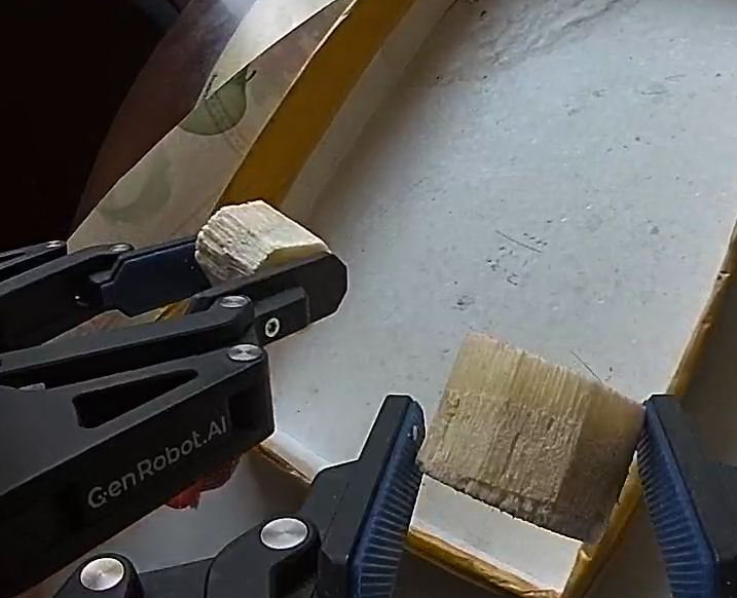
pixel 117,417 ↔ pixel 649,335 distance (millimetres): 166
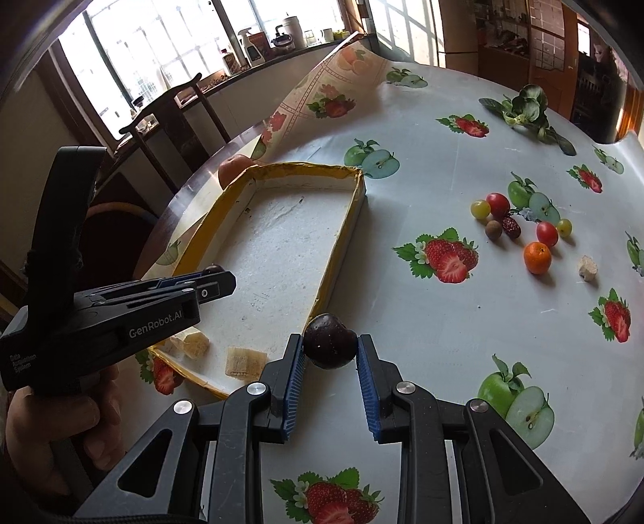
pixel 148,398 ↔ pixel 216,391 distance (millimetres): 164
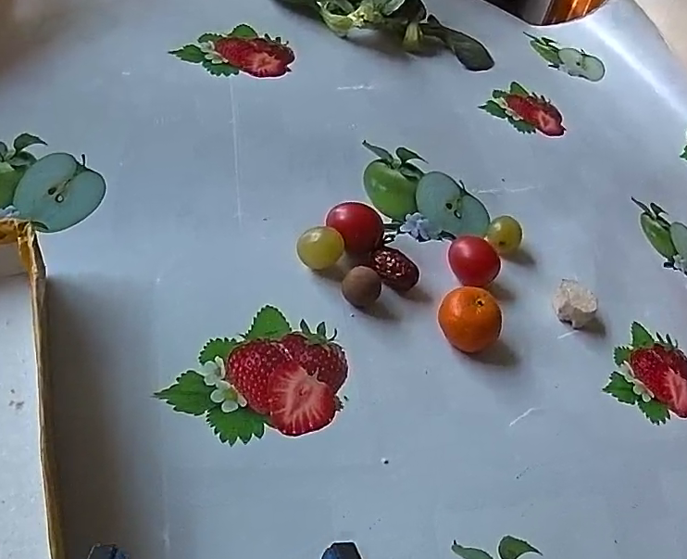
pixel 427,336 ↔ pixel 575,425 distance (millimetres): 98
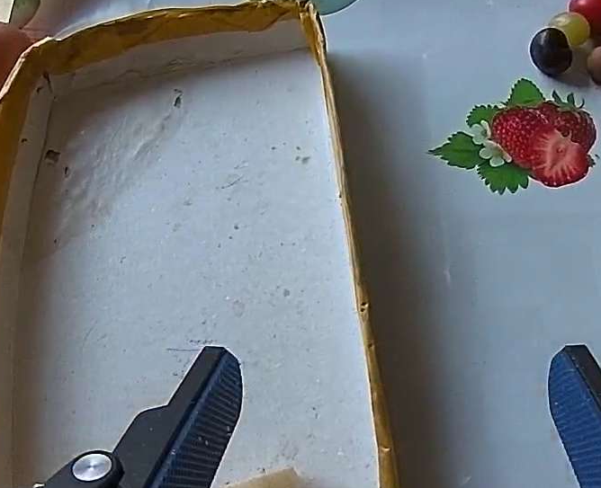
pixel 188,317 ↔ pixel 188,426 distance (millimetres): 165
